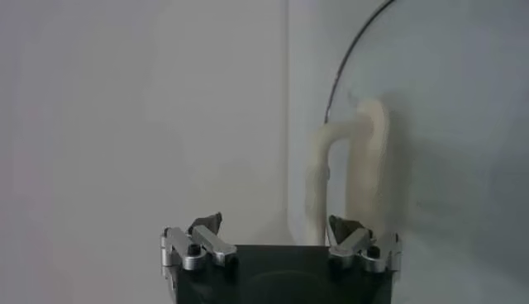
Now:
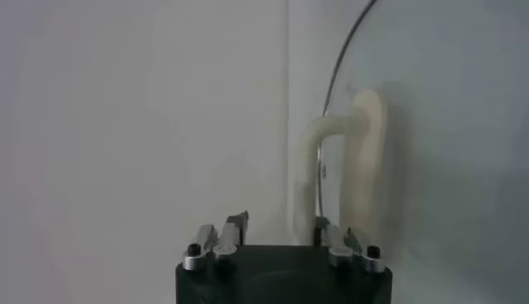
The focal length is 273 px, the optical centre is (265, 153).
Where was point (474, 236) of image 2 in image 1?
[466, 227]
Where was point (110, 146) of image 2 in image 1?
[115, 151]
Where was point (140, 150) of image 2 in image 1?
[144, 155]
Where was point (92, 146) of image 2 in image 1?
[98, 151]
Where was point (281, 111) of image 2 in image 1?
[281, 116]
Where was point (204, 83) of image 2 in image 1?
[207, 89]
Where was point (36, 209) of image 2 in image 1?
[42, 214]
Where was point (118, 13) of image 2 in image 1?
[123, 22]
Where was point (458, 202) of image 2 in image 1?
[452, 198]
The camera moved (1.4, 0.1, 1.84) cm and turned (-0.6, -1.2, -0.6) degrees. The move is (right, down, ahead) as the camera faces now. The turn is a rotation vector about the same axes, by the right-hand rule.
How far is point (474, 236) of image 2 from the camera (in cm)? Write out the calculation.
Same point in image 1: (466, 227)
Lens distortion: small
With the camera's turn undone = (466, 227) rotated by (0.6, 1.2, 0.6) degrees = (474, 227)
Disparity in y = 227 − 236 = -9 px, too small to triangulate
Depth ≈ 13.1 cm
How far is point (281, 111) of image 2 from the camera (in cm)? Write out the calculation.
Same point in image 1: (281, 116)
Lens distortion: small
With the camera's turn undone = (281, 116) rotated by (0.6, 1.2, 0.6) degrees = (287, 113)
Disparity in x = 287 − 281 = 6 px, too small to triangulate
Depth ≈ 52.5 cm
